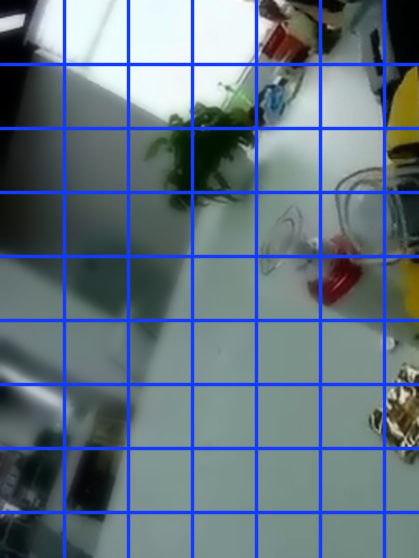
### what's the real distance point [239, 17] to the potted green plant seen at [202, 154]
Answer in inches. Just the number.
66.0

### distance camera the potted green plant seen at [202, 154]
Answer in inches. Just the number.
38.9

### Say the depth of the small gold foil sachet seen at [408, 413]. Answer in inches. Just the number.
9.1

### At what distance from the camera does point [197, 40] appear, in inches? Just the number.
80.6

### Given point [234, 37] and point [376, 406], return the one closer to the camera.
point [376, 406]

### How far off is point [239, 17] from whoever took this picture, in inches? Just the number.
74.4

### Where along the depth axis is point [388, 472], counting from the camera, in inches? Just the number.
8.6

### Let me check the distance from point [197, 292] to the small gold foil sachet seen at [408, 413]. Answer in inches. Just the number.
34.2

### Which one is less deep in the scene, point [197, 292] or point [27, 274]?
point [197, 292]

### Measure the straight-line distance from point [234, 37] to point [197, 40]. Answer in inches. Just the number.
10.5

